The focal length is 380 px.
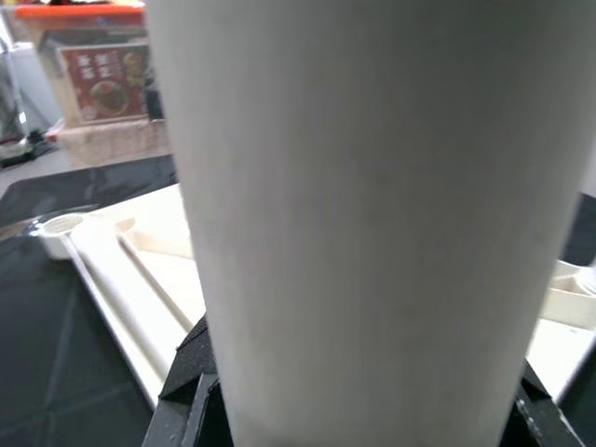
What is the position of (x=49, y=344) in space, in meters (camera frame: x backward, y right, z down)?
(-0.336, -0.223, 0.112)

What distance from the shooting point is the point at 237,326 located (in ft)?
0.19

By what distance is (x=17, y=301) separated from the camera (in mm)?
387

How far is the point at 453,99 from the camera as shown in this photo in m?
0.04

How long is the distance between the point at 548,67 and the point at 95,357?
1.214 ft

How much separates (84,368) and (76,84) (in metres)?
0.82

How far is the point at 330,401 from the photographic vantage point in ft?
0.19

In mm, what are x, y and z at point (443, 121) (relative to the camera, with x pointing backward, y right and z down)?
(-44, 17, -11)

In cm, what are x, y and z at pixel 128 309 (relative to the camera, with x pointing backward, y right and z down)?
(-31.5, -14.3, 7.6)

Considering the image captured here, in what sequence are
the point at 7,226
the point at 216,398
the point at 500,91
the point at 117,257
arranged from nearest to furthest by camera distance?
the point at 500,91, the point at 216,398, the point at 117,257, the point at 7,226

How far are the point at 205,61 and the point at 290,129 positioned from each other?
0.045 feet

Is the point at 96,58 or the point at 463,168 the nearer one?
the point at 463,168

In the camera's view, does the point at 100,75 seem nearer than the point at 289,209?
No

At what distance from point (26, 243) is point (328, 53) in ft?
1.85

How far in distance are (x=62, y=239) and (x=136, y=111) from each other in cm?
63.3

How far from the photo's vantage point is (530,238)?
0.161ft

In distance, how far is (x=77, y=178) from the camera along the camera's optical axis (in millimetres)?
654

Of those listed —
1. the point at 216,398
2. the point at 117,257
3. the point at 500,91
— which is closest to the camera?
the point at 500,91

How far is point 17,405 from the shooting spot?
0.29 metres

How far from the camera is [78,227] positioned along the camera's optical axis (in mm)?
435

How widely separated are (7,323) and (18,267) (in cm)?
10.1

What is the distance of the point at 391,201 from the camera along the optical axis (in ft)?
0.15

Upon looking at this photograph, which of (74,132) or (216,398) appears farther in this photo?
(74,132)
